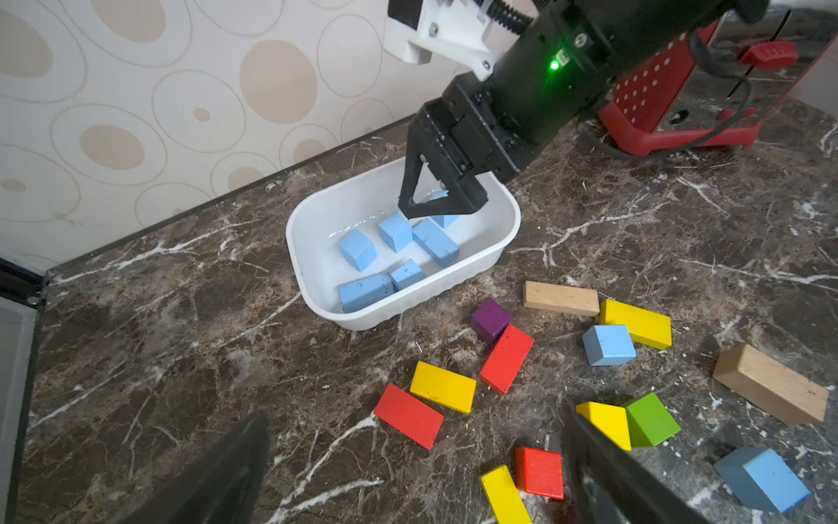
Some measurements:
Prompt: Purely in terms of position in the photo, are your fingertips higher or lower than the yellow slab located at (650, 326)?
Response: lower

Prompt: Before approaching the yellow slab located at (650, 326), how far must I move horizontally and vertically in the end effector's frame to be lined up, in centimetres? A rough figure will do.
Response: 24 to the right / 10 down

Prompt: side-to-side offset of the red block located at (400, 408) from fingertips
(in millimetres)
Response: 15 to the left

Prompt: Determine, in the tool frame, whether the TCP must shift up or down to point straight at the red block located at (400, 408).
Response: down

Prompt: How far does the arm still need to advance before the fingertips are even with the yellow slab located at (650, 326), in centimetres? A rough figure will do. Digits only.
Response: 17

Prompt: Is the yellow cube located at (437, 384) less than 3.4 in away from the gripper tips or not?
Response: no

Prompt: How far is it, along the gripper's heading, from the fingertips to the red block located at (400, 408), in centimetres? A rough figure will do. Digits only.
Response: 12

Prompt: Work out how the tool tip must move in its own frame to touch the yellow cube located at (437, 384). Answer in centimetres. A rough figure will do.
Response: 2 to the right / 14 down / 14 forward

